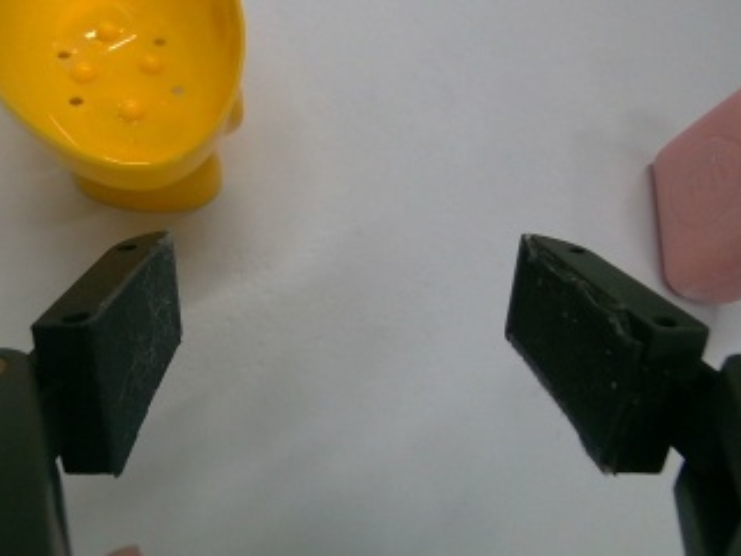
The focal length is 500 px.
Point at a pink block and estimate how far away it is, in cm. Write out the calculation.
Pixel: (730, 193)
Edge pixels: (727, 100), (727, 302)
Span in pixels = 302 - 100 = 202 px
True span: about 8.0 cm
Distance = focal length * true span / span in pixels = 500 * 8.0 / 202 = 19.8 cm
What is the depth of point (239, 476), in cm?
13.9
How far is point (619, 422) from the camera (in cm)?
7.6
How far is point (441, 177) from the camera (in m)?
0.204
